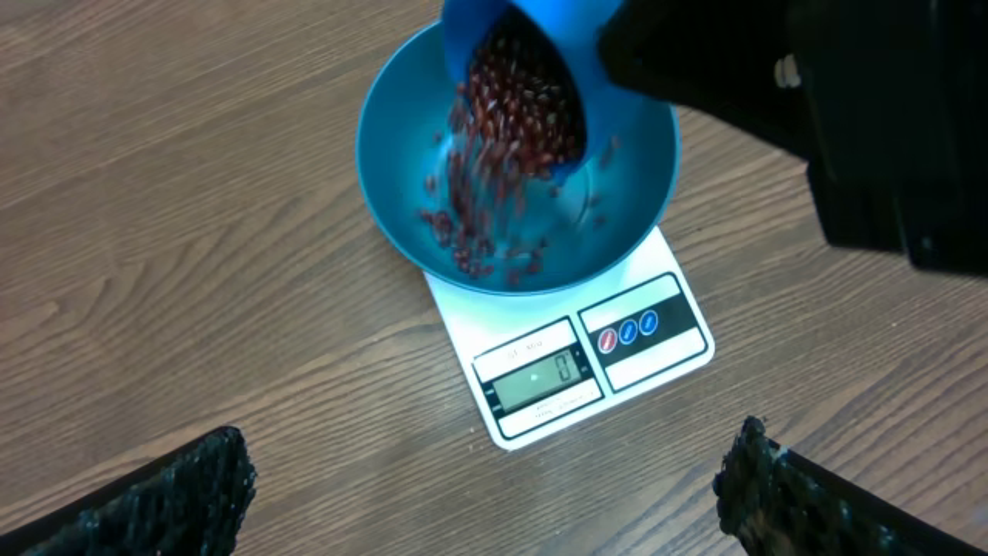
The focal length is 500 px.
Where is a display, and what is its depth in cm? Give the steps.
Position in the image: (541, 379)
Edge pixels: (499, 397), (575, 363)
Size in pixels = sqrt((575 - 499)^2 + (397 - 363)^2) = 83 px
Real size ≈ 5.2 cm
Depth = focal length * real size / size in pixels = 500 * 5.2 / 83 = 31.3 cm
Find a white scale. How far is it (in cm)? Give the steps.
Position in the image: (564, 352)
Edge pixels: (462, 365), (681, 273)
Size in pixels = sqrt((681 - 462)^2 + (365 - 273)^2) = 238 px
Real size ≈ 15.2 cm
Depth = focal length * real size / size in pixels = 500 * 15.2 / 238 = 31.9 cm
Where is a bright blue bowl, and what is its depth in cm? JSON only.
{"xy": [625, 184], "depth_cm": 30.4}
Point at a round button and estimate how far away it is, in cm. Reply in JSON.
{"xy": [650, 318], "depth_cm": 31.8}
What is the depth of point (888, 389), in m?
0.321
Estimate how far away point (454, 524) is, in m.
0.310
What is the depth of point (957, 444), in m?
0.312
